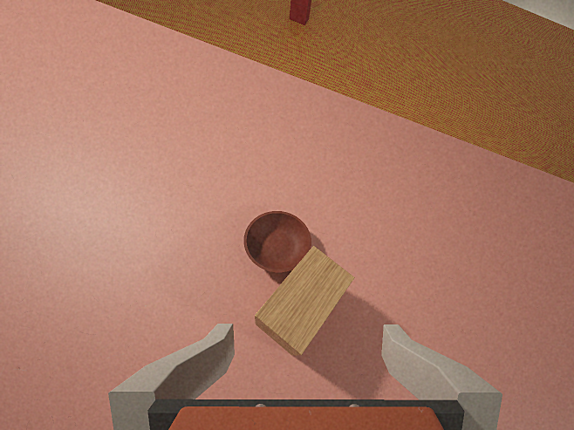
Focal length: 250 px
Could you tell me how far to the left or right the block at 304,302 is from the fingers, in inches?
Answer:
0.2in to the left, more or less.
Could you tell me how far to the left or right the bowl at 276,241 is from the fingers, in inches?
Answer:
1.6in to the left, more or less.
Could you tell me how far to the left or right the spot at pixel 294,182 is from the fingers, in inches?
Answer:
0.8in to the left, more or less.
